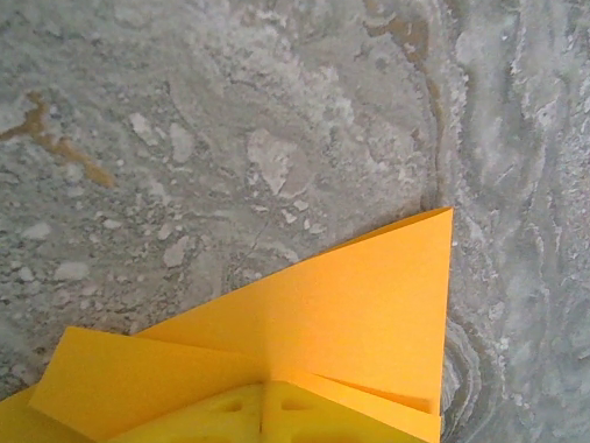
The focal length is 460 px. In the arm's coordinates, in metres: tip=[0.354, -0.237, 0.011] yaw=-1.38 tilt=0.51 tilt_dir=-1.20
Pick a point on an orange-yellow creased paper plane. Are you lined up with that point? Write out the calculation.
Orange-yellow creased paper plane: pixel (346, 327)
Going straight down, the gripper lands at: (256, 407)
Gap right in the picture ≈ 0.018 m
Gap up in the picture ≈ 0.016 m
Picture right, in the arm's axes = (cos(yaw), sin(yaw)) = (cos(-1.38), sin(-1.38)) = (0.190, -0.982)
Picture up, in the arm's axes = (-sin(yaw), cos(yaw)) = (0.982, 0.190)
Move = gap right × picture right + gap up × picture up = 0.018 × (0.190, -0.982) + 0.016 × (0.982, 0.190) = (0.019, -0.015) m
Goal = tip + move = (0.354, -0.237) + (0.019, -0.015) = (0.373, -0.252) m
Length of the move = √(0.019² + (-0.015)²) = 0.024 m
Lined up (within 0.02 m)? 0.024 ≥ 0.02, so no
